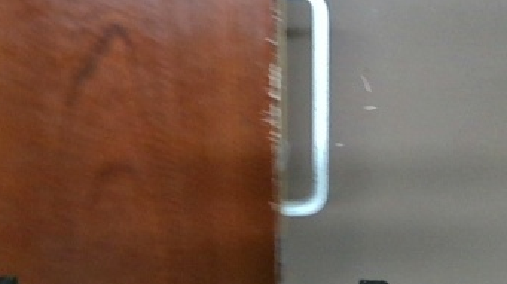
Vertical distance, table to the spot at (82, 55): 8in.
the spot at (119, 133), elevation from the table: 8in.
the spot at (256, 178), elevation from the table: 8in.
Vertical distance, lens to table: 22in.
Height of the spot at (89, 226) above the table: 8in.
